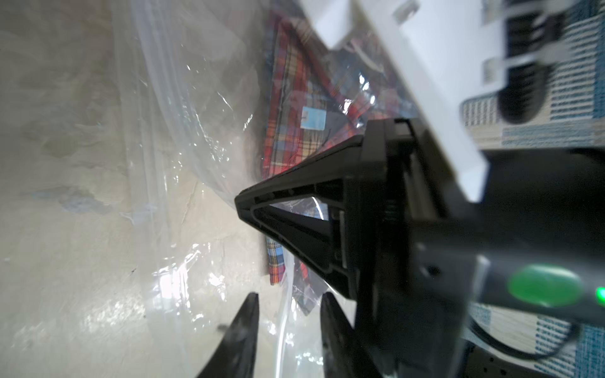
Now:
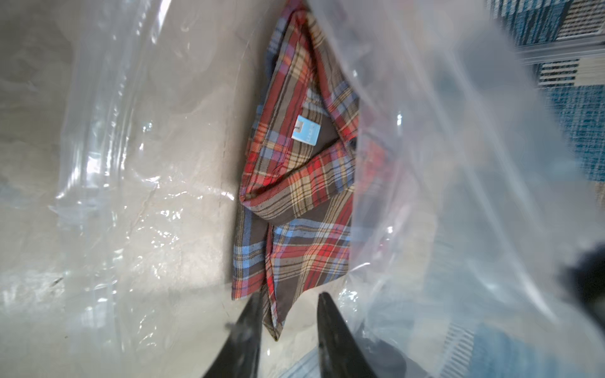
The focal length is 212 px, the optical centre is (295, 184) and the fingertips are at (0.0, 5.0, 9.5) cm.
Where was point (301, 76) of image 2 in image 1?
[297, 71]
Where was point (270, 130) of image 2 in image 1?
[279, 124]
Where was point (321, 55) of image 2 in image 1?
[312, 49]
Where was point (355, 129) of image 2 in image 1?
[361, 107]
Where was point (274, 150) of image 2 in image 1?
[286, 141]
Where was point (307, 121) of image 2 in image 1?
[312, 110]
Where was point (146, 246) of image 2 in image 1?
[194, 240]
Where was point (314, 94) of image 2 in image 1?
[315, 85]
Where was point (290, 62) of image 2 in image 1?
[284, 62]
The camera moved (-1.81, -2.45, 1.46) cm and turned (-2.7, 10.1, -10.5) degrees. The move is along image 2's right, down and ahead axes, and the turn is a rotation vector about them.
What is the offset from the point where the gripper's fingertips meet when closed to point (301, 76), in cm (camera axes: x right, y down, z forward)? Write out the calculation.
Match in image 1: (297, 71)
Lens distortion: small, but non-square pixels can throw off triangulation
Depth by eye ≈ 18.8 cm
Right of the camera ≈ 0.6 cm
Down from the camera ≈ -9.0 cm
From the fingertips = (right, down, depth) - fingertips = (0.6, -9.0, 18.8) - (0.0, 5.0, 9.5) = (0.6, -14.0, 9.3) cm
Between the fingers? no
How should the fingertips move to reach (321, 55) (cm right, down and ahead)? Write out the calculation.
Match in image 1: (312, 49)
Lens distortion: small, but non-square pixels can throw off triangulation
Depth by eye ≈ 19.1 cm
Right of the camera ≈ 2.4 cm
Down from the camera ≈ -10.9 cm
From the fingertips = (right, down, depth) - fingertips = (2.4, -10.9, 19.1) - (0.0, 5.0, 9.5) = (2.4, -15.9, 9.6) cm
Between the fingers? no
